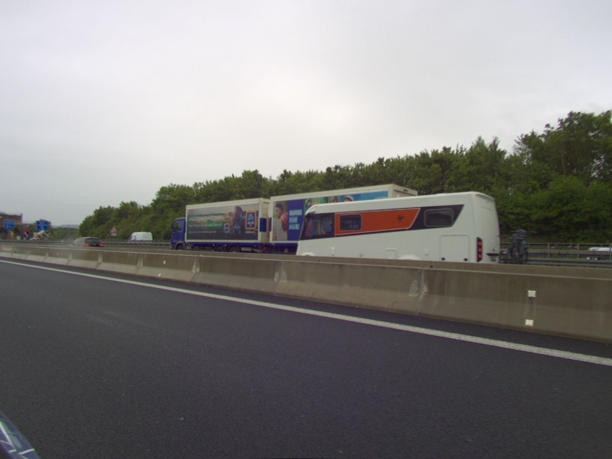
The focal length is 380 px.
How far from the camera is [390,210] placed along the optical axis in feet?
40.7

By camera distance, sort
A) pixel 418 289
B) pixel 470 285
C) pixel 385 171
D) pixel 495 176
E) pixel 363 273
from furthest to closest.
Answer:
pixel 385 171 → pixel 495 176 → pixel 363 273 → pixel 418 289 → pixel 470 285

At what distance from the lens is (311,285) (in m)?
8.40

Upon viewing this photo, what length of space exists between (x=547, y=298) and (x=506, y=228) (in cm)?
502

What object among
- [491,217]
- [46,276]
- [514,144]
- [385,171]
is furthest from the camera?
[385,171]

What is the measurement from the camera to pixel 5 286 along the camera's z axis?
11398mm

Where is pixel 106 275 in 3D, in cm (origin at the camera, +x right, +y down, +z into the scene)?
(-740, 167, 1398)

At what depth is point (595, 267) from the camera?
24.0 feet

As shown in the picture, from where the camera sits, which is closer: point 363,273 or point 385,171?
point 363,273

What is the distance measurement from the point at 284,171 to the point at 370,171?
24.6 m

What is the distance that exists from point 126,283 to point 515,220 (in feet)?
37.4

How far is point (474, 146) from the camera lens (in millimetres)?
55478

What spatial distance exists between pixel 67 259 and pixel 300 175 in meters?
52.5

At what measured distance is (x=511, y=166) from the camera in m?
47.1

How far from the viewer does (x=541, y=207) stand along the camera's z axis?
382 inches

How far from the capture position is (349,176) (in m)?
58.8

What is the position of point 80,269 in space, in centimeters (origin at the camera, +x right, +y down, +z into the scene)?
(-1005, 171, 1678)

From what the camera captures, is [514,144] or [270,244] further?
[514,144]

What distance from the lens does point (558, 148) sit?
40722 mm

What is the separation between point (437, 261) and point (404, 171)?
45271 millimetres

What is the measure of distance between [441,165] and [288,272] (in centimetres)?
4886

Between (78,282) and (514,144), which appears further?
(514,144)

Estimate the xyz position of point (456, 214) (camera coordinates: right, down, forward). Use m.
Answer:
(4.30, -0.44, 11.02)
